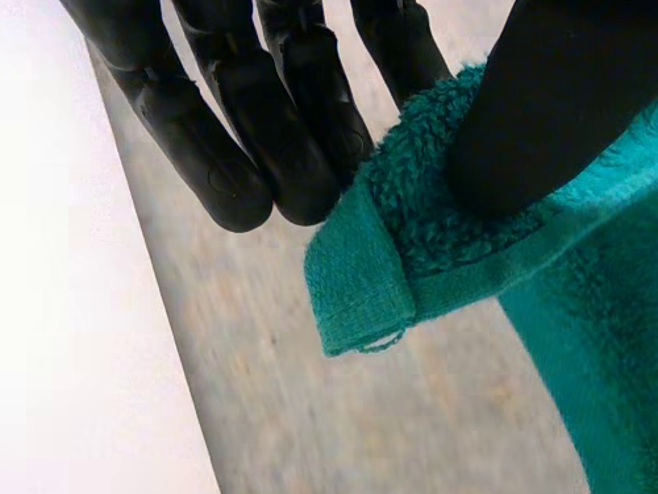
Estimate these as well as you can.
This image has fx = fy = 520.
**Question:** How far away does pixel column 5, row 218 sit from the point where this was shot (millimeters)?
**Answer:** 545 mm from the camera.

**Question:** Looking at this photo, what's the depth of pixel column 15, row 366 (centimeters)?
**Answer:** That's 48.4 cm.

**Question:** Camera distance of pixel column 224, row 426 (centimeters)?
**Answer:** 61.4 cm, roughly.

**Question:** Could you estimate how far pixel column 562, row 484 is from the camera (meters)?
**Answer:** Close to 0.486 m.

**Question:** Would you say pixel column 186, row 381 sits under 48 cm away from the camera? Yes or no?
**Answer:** no

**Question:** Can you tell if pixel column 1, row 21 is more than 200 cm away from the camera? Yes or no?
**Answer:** no

